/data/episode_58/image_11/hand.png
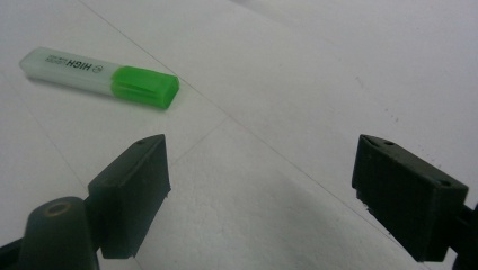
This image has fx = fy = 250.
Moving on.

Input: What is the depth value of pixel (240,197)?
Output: Approximately 137 millimeters.
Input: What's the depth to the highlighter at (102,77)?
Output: Maybe 169 millimeters.
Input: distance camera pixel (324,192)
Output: The camera is 137 millimeters from pixel (324,192).
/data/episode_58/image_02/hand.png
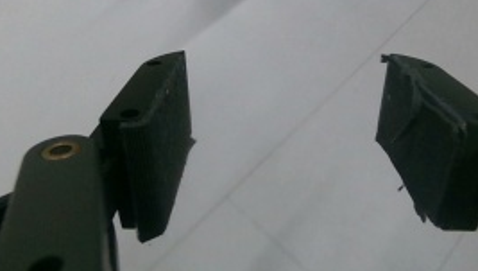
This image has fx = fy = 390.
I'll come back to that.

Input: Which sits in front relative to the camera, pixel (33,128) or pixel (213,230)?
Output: I'd say pixel (213,230).
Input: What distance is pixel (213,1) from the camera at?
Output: I'd estimate 265 millimeters.
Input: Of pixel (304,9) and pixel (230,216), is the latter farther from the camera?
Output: Nope.
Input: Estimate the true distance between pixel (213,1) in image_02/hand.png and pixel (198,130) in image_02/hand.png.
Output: Somewhere around 105 millimeters.
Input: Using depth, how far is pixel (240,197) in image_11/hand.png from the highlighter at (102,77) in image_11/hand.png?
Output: That's roughly 125 millimeters.
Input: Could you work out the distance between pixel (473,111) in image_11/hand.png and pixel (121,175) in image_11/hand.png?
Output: That's roughly 213 millimeters.
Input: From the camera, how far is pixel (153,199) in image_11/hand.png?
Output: That's 83 millimeters.
